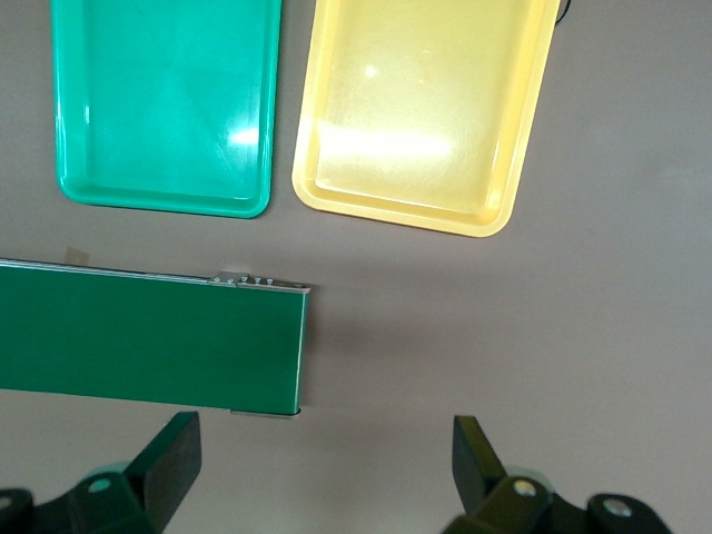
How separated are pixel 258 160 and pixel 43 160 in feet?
0.870

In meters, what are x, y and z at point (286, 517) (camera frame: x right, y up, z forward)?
(-0.104, -0.359, 0.617)

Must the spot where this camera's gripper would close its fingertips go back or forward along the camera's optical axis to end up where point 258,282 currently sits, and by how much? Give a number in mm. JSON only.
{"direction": "forward", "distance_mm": 353}

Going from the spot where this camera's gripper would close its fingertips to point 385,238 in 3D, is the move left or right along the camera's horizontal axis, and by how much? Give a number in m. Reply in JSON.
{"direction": "right", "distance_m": 0.044}

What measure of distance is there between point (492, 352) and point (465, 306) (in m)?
0.074

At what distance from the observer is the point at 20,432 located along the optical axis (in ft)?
1.931

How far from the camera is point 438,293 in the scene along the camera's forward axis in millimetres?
559

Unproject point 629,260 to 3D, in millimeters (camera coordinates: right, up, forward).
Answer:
(350, 10, 553)

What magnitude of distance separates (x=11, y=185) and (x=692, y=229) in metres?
0.861

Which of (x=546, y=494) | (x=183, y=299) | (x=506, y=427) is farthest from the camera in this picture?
(x=506, y=427)

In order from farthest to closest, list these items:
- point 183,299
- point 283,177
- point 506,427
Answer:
1. point 506,427
2. point 283,177
3. point 183,299

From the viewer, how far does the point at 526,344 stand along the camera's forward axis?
0.572 meters

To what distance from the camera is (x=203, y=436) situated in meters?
0.593

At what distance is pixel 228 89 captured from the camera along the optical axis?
0.512 meters

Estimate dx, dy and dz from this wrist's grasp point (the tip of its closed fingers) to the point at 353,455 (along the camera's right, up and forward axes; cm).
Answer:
(0.3, -20.1, 43.6)

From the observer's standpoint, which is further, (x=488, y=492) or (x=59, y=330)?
(x=59, y=330)

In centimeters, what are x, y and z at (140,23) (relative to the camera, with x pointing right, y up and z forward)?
(-25.5, 28.7, 49.9)

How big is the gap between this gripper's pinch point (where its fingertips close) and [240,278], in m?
0.386

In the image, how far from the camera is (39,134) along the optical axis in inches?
20.43

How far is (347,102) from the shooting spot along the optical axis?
0.515 m

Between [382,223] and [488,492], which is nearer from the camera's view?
[488,492]

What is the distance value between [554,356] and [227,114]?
1.717 feet

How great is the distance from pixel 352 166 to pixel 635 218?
36.7cm

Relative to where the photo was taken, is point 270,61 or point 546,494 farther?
point 270,61

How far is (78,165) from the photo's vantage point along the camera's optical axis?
51.7 cm

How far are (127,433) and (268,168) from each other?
415 mm

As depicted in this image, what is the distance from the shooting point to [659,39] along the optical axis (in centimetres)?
50.6
